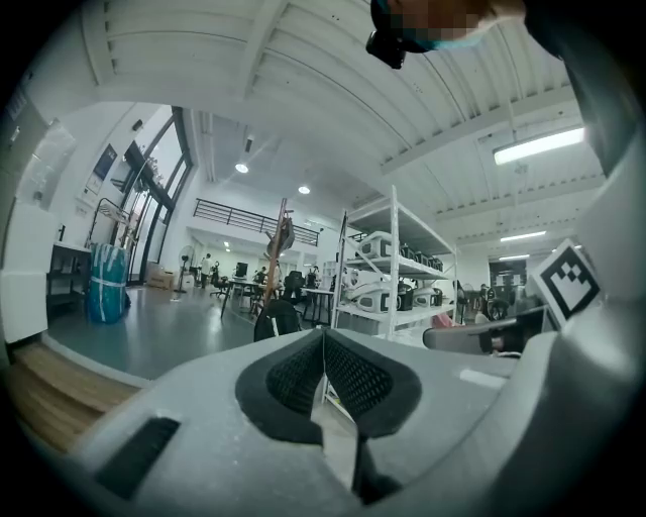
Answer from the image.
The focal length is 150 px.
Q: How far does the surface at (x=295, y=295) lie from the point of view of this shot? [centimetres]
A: about 356.6 centimetres
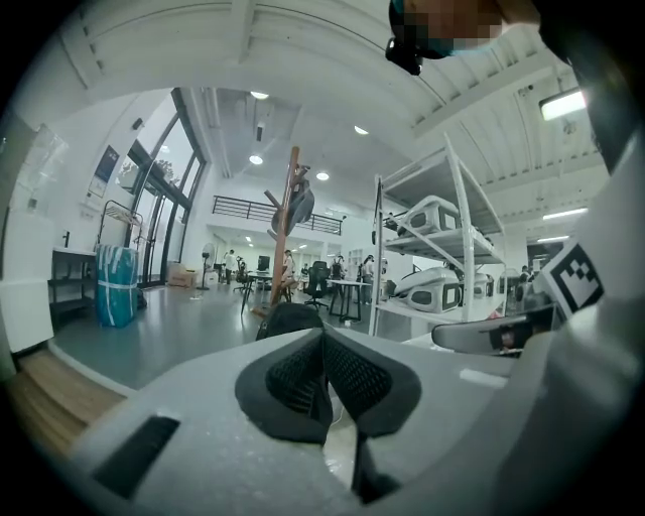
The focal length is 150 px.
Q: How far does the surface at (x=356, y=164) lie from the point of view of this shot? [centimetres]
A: about 500.5 centimetres
